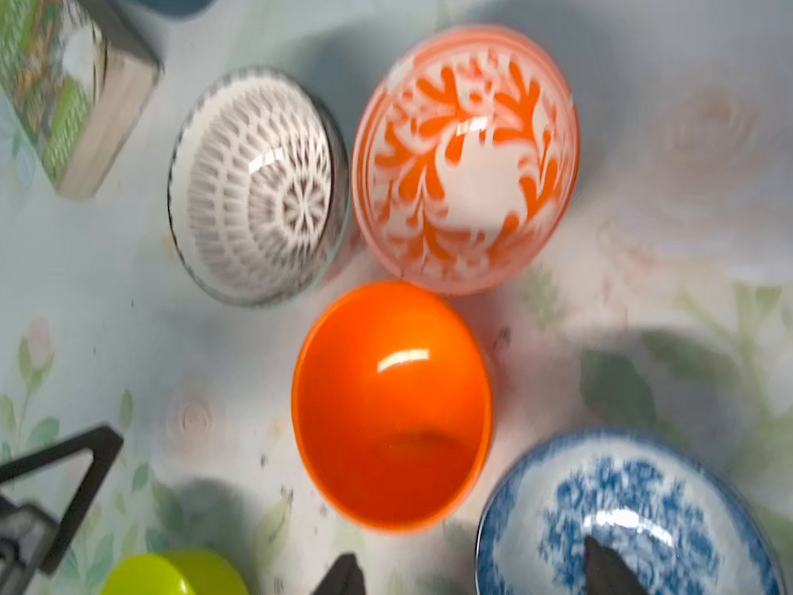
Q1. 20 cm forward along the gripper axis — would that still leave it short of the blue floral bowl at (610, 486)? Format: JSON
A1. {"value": false}

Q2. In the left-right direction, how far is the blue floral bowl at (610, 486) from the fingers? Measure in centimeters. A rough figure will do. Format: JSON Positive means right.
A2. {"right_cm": 7}

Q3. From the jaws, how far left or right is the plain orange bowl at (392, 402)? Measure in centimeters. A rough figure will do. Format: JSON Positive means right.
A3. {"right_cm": -4}

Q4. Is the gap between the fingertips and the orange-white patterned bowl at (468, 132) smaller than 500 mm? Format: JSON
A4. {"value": true}

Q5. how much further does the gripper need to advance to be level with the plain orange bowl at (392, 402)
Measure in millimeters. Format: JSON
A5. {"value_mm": 156}

